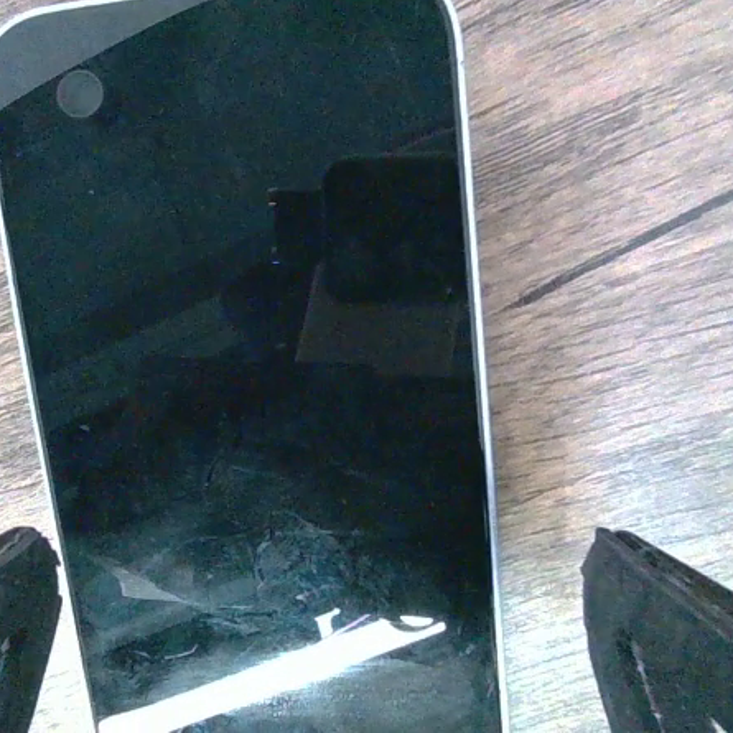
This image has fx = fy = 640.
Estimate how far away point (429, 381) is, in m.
0.096
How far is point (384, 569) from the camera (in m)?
0.102
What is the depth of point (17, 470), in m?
0.115
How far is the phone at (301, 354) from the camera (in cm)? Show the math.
Actual size ~ 7.1 cm
Edge pixels: (27, 376), (483, 340)
Apparent size = sqrt((483 - 27)**2 + (376 - 340)**2) = 457 px
Distance = focal length * actual size / apparent size = 640 * 7.1 / 457 = 9.9 cm
